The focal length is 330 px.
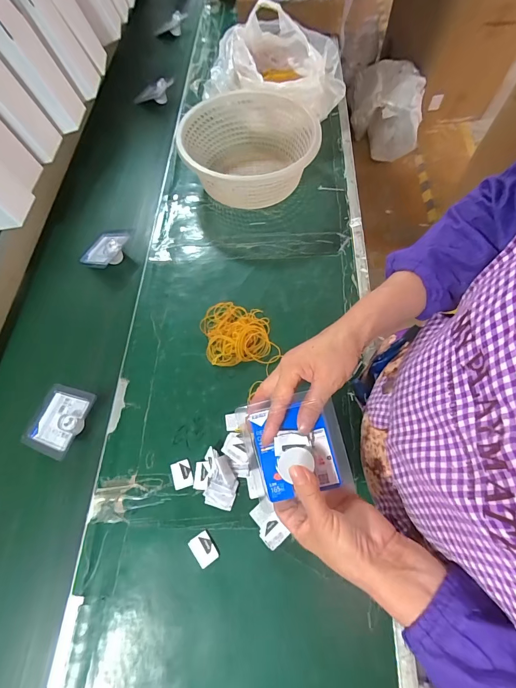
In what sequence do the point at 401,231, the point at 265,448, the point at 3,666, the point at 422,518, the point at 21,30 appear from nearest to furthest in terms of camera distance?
the point at 422,518, the point at 265,448, the point at 3,666, the point at 21,30, the point at 401,231

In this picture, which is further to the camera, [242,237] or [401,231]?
[401,231]

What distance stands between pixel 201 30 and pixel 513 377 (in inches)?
55.90

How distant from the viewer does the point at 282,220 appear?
27.10 inches

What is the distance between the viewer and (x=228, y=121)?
2.447 feet

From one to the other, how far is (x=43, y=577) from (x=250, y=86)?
1.069m

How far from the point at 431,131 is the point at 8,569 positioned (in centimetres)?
279.1

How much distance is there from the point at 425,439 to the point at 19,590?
29.92 inches

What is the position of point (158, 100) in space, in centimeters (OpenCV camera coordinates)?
(-26.6, -64.7, 89.1)

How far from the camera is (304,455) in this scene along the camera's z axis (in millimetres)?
325

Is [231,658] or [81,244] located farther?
[81,244]

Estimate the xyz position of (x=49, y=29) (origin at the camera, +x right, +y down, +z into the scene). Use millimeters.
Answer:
(-407, -613, 653)

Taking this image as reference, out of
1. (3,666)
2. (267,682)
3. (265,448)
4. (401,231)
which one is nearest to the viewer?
(265,448)

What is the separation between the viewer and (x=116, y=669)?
38.6 centimetres

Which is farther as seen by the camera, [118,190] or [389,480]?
[118,190]

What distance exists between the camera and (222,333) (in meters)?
0.554

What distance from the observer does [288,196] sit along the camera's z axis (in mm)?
707

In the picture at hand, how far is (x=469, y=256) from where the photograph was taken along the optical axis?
32.6 centimetres

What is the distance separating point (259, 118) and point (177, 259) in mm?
387

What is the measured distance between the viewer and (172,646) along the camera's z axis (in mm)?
399

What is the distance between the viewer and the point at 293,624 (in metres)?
0.414

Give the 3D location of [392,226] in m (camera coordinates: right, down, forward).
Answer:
(0.697, -0.608, 1.731)

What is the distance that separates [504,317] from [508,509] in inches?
4.73
